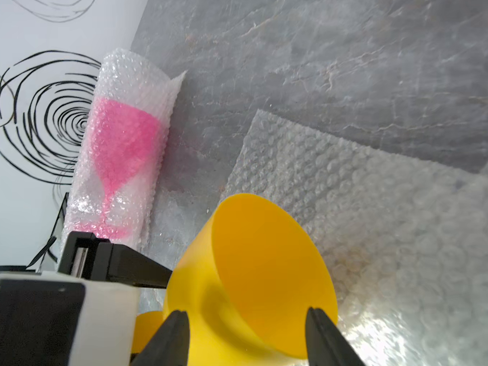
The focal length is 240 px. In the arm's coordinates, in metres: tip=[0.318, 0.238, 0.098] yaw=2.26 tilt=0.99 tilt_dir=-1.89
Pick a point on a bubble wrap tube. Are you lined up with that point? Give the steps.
Bubble wrap tube: at (125, 137)
Spot straight below the gripper: (248, 321)
Offset right in the picture ≈ -0.227 m
Offset up in the picture ≈ 0.168 m
Picture right, in the arm's axes = (cos(yaw), sin(yaw)) = (cos(2.26), sin(2.26)) = (-0.636, 0.772)
Picture up, in the arm's axes = (-sin(yaw), cos(yaw)) = (-0.772, -0.636)
Move = offset right * picture right + offset up * picture up = -0.227 * (-0.636, 0.772) + 0.168 * (-0.772, -0.636) = (0.015, -0.282) m
Target = tip + move = (0.318, 0.238) + (0.015, -0.282) = (0.333, -0.044) m
Length of the move = sqrt(0.015^2 + (-0.282)^2) = 0.282 m
Lined up (within 0.02 m)? 0.282 >= 0.02, so no
